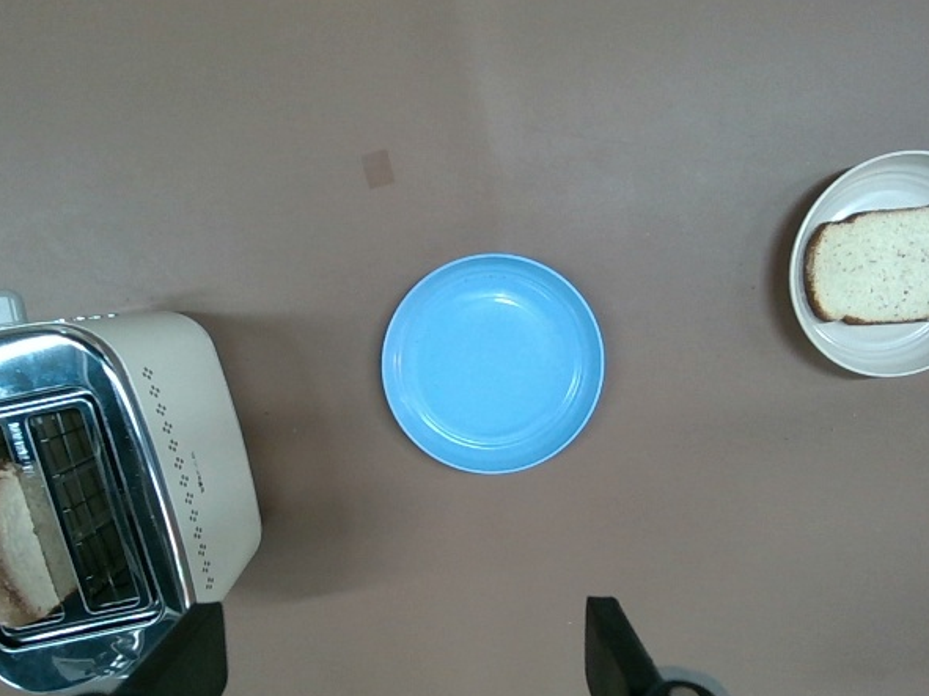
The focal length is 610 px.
**Question:** Let me know the depth of the toaster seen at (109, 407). In inches, please. Digits only.
**Answer:** 15.1

**Question:** Based on the wrist camera, what up or down move of the end effector aligns it with the toaster? In inches, please. Digits only. Count down as positive.
**Answer:** -1.0

**Question:** gripper has to go left to reach the toaster? Write 1 for yes and 0 for no.
**Answer:** 1

